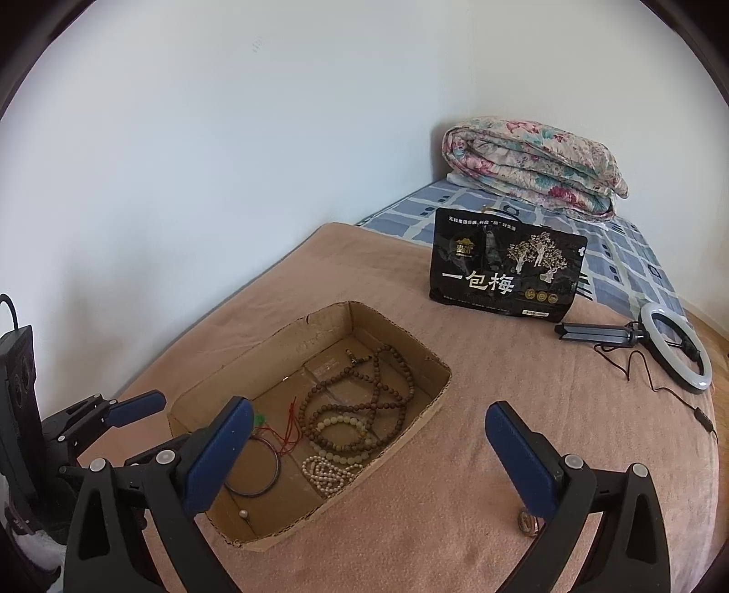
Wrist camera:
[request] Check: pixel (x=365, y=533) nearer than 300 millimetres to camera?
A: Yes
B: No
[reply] A
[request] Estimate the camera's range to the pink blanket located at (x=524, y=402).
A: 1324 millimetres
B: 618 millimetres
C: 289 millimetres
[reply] C
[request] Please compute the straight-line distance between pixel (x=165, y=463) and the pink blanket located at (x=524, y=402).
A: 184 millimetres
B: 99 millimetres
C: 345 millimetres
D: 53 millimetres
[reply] C
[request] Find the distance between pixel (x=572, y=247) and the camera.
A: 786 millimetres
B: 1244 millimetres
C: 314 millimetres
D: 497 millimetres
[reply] C
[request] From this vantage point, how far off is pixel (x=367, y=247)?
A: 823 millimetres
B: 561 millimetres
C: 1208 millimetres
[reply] B
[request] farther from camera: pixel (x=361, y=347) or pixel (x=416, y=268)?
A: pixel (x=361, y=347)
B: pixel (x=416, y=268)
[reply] B
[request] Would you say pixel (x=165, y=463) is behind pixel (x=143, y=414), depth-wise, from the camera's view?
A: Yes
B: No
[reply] B
